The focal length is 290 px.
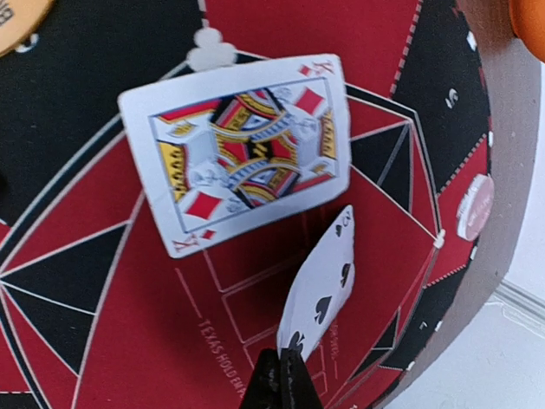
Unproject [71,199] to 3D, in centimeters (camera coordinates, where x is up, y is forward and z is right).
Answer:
(0.1, 7.9, -6.4)

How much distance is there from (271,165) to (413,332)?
24.0 centimetres

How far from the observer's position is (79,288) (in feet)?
0.290

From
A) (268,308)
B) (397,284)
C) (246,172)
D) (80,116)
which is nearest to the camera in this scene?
(80,116)

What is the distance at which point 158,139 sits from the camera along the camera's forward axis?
87 mm

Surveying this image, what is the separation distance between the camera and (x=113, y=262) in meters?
0.093

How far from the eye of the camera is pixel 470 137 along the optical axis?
184 millimetres

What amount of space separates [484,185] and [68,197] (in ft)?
0.910

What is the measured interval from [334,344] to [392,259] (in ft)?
0.224

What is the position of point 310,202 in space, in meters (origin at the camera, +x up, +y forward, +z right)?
(0.001, 0.125, 0.016)

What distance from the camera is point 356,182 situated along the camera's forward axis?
137 mm

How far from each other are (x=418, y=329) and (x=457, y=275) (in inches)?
2.69

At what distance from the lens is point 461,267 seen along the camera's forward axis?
25.6 centimetres

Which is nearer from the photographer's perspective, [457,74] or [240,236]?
[240,236]

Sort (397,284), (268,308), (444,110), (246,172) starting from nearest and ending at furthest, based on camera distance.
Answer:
(246,172) < (268,308) < (444,110) < (397,284)

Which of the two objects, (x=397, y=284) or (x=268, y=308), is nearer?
(x=268, y=308)

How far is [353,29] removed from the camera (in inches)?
4.24

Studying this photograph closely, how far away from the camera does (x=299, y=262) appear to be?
135 millimetres

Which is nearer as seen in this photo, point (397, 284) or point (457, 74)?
point (457, 74)

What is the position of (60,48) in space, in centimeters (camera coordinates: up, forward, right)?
(4.6, 6.3, -6.3)

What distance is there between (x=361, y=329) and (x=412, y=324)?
8.5cm

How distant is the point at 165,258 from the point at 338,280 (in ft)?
0.259

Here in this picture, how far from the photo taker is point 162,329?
11.1 centimetres
